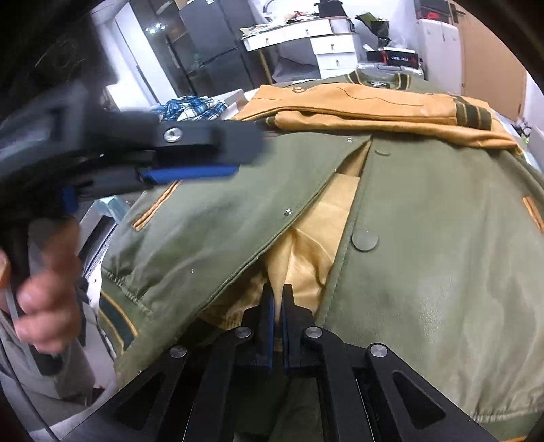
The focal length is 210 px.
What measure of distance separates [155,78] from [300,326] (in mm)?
2922

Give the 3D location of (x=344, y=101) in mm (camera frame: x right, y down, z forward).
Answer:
(99, -198, 256)

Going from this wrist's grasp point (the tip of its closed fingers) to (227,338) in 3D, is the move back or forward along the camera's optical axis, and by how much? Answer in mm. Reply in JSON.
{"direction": "back", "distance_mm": 54}

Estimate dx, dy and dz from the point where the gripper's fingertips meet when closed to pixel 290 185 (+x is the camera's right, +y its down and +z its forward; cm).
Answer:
(0.9, -7.4, 2.9)

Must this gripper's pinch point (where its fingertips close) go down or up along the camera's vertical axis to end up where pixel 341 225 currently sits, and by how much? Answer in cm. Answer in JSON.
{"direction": "up", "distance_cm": 4.3}

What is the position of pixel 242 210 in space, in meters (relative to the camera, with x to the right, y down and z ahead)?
(-0.026, -0.018, 0.154)

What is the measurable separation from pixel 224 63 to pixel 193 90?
0.642 meters

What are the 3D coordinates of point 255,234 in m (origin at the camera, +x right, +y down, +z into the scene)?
(-0.014, -0.001, 0.132)

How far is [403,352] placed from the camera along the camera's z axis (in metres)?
0.081

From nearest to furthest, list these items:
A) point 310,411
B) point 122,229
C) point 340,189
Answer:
point 310,411 < point 340,189 < point 122,229

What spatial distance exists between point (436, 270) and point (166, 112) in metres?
0.447

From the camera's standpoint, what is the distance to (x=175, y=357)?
63 mm

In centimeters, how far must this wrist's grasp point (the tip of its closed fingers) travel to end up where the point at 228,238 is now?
5.0

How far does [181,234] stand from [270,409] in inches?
5.43

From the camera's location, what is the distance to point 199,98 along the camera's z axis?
362 mm

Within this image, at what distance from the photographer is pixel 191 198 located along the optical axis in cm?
18.8

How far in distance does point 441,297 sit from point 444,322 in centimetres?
1.5

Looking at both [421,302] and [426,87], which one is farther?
[426,87]

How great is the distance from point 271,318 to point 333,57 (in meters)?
1.796

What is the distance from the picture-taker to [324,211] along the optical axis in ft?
0.464

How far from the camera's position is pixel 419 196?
13.4cm

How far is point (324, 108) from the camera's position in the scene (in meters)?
0.232

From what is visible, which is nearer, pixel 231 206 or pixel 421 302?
pixel 421 302

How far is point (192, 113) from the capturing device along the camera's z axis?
0.332 meters

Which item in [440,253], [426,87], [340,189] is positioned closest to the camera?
[440,253]

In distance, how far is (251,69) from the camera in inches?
59.46
